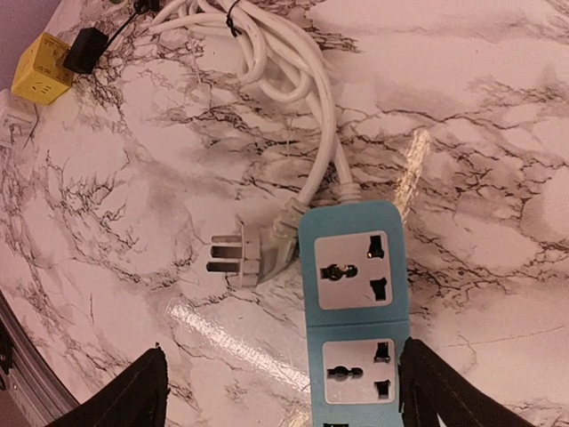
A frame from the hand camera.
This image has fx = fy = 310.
### One statement says the white plug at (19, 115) is right of the image centre; another says it is left. Which should be accepted, the first or the second?
the second

### With one ping from a sonar on the camera, would it pick up the echo off the teal power strip after the one off the white plug?
no

### If I exchange the positions of the white plug and the teal power strip, which way does the white plug travel in this photo, left or right?
right

### Would the white plug need a longer hook than the teal power strip to pull it in to the camera?
yes

